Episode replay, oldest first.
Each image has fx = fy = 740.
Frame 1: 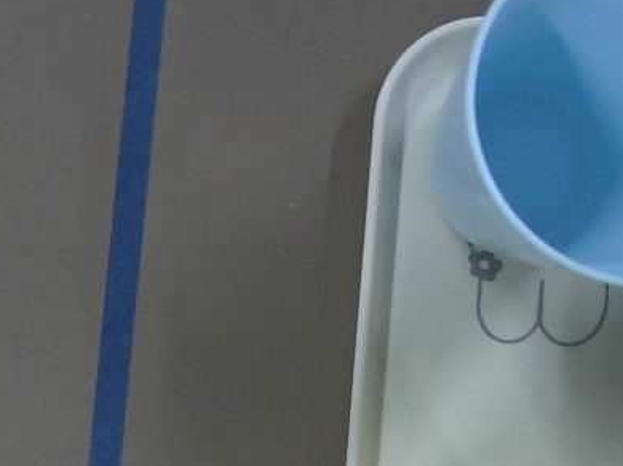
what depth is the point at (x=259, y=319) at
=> About 23 centimeters.
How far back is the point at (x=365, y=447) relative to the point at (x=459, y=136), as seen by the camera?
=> About 6 centimeters.
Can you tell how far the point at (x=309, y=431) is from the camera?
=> About 23 centimeters.
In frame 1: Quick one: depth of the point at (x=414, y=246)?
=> About 23 centimeters.
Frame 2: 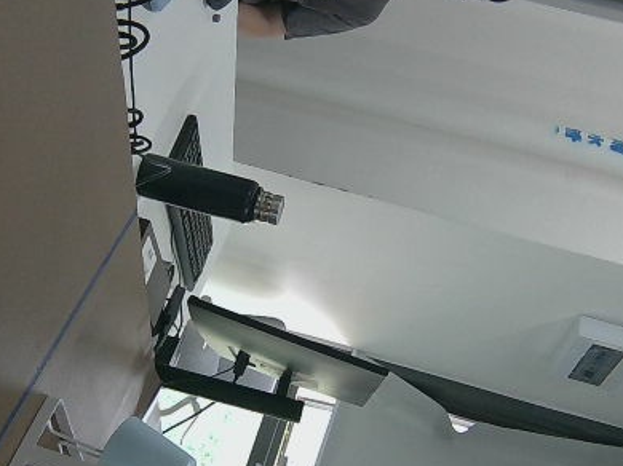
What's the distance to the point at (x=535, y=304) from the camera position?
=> About 265 centimeters.
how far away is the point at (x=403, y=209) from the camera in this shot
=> About 248 centimeters.
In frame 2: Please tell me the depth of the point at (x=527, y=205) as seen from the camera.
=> About 253 centimeters.
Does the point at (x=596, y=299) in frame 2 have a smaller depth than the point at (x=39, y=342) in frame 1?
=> No.
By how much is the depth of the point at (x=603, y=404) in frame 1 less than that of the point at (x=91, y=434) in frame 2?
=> 68 centimeters.
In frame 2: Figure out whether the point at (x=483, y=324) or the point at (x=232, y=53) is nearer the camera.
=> The point at (x=232, y=53).
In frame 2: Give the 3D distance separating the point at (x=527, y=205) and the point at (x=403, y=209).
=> About 42 centimeters.
